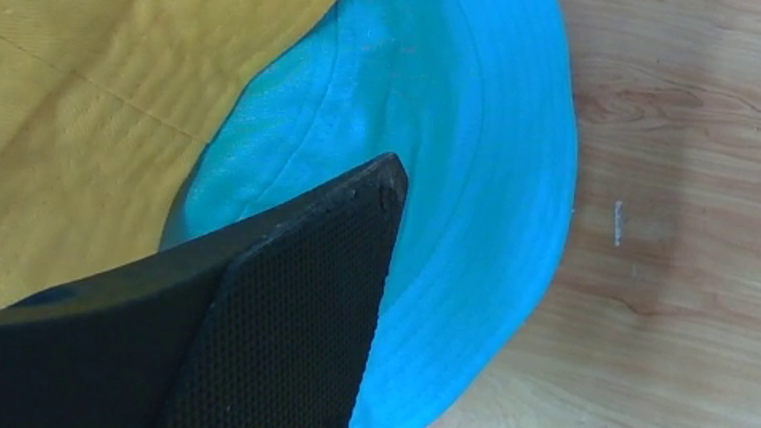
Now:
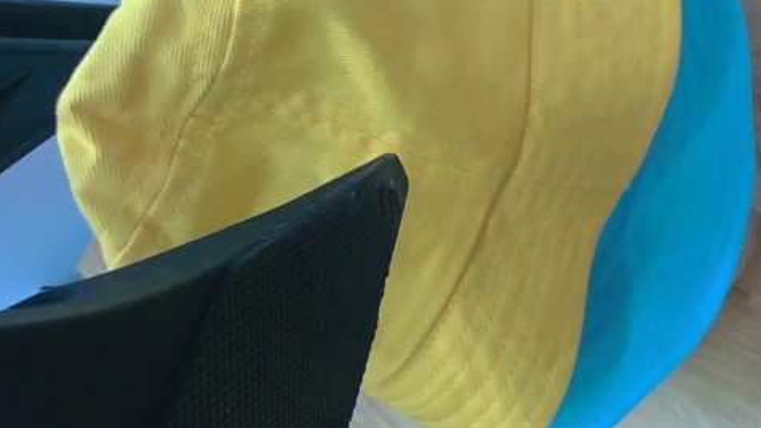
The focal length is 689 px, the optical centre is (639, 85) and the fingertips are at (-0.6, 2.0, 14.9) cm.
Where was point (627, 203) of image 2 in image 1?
[463, 185]
